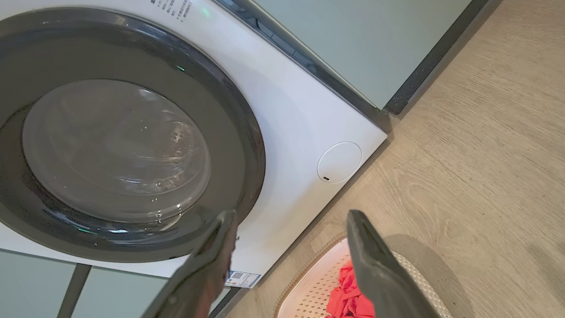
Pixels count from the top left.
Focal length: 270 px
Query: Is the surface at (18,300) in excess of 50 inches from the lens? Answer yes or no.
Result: no
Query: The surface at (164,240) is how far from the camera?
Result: 23.3 inches
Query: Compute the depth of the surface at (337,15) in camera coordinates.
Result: 18.5 inches
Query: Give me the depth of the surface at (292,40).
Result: 18.6 inches
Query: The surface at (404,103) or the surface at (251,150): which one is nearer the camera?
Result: the surface at (251,150)
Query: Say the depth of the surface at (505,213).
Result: 16.1 inches
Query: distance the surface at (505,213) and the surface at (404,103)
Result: 12.6 inches
